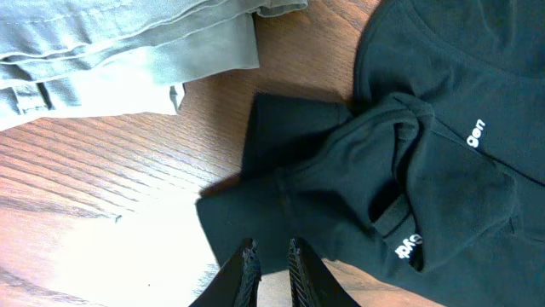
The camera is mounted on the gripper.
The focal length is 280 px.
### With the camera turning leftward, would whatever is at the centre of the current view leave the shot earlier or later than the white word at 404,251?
later

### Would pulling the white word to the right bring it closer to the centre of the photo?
no

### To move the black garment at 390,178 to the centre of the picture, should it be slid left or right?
left

